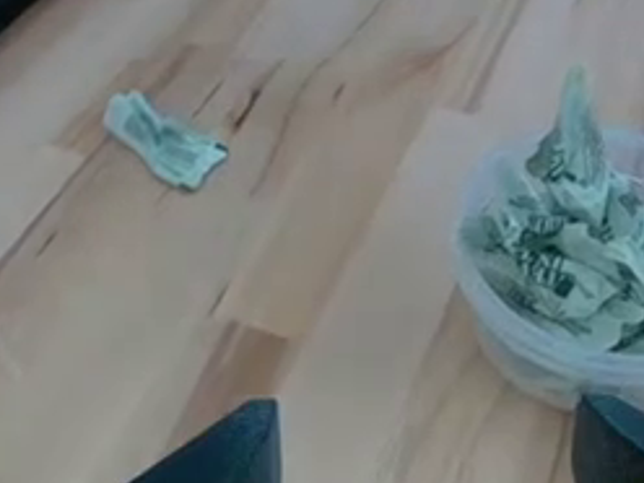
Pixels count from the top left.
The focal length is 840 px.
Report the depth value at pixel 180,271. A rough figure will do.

34 cm.

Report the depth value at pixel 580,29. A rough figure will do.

44 cm.

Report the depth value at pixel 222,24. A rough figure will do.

45 cm.

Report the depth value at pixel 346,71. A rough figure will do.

42 cm.

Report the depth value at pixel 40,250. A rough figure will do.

35 cm.

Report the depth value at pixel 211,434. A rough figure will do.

9 cm.

